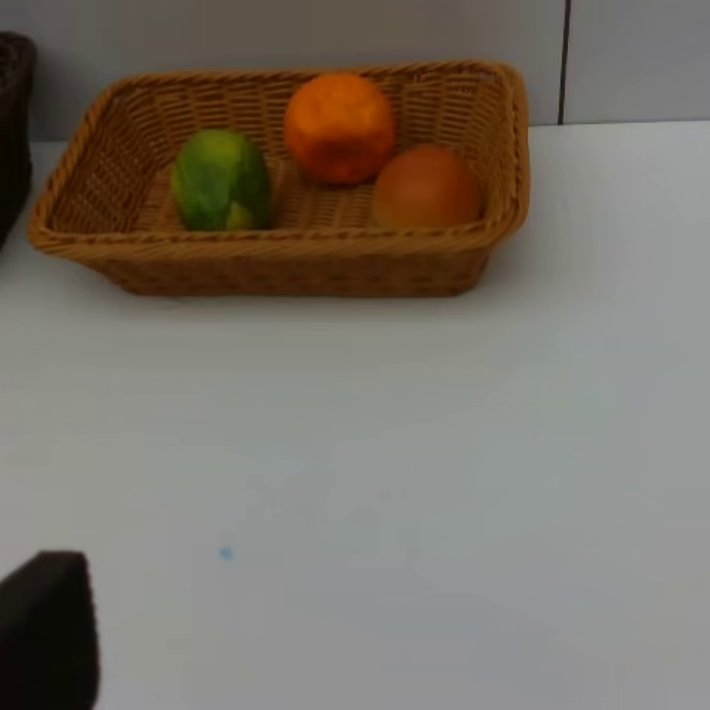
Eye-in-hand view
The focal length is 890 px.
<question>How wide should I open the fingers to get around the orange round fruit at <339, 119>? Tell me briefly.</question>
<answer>About 70 mm across.</answer>
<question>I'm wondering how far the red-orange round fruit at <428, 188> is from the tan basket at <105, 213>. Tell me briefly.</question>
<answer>Approximately 211 mm.</answer>
